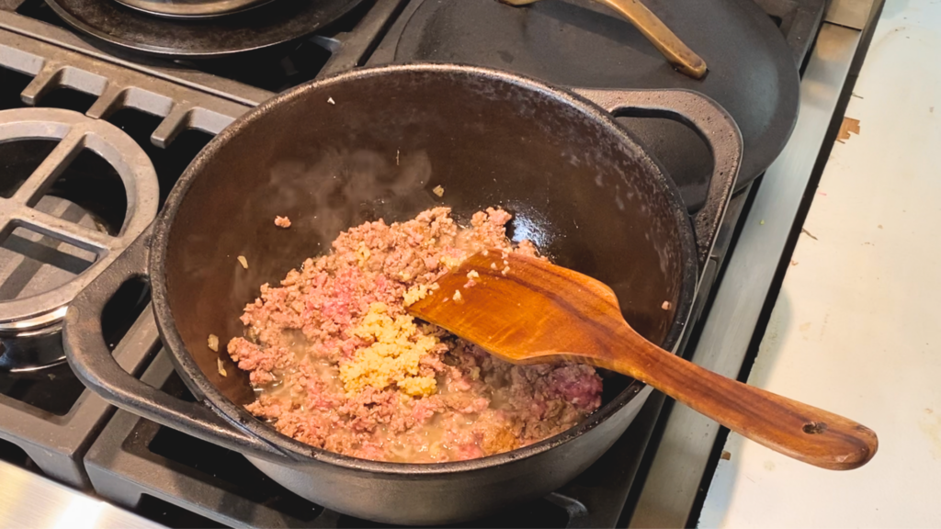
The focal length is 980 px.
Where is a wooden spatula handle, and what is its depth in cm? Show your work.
Location: (750, 408)
Endpoints: (595, 360), (871, 455)
Size in pixels = sqrt((871 - 595)^2 + (455 - 360)^2) = 292 px
Actual size: about 11.7 cm
Depth = focal length * actual size / size in pixels = 980 * 11.7 / 292 = 39.3 cm
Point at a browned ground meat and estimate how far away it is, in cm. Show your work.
Location: (387, 413)
Endpoints: (245, 314), (598, 405)
Size in pixels = sqrt((598 - 245)^2 + (405 - 314)^2) = 365 px
Actual size: about 20.3 cm
Depth = focal length * actual size / size in pixels = 980 * 20.3 / 365 = 54.5 cm
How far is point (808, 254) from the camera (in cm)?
60.6
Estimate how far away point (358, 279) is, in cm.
58.4
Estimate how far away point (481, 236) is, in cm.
61.0
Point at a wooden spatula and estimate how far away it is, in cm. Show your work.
Location: (606, 340)
Endpoints: (441, 279), (870, 456)
Size in pixels = sqrt((870 - 441)^2 + (456 - 279)^2) = 464 px
Actual size: about 22.5 cm
Depth = focal length * actual size / size in pixels = 980 * 22.5 / 464 = 47.5 cm
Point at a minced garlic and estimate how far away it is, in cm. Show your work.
Location: (389, 354)
Endpoints: (353, 332), (436, 385)
Size in pixels = sqrt((436 - 353)^2 + (385 - 332)^2) = 98 px
Actual size: about 5.5 cm
Depth = focal length * actual size / size in pixels = 980 * 5.5 / 98 = 55.0 cm
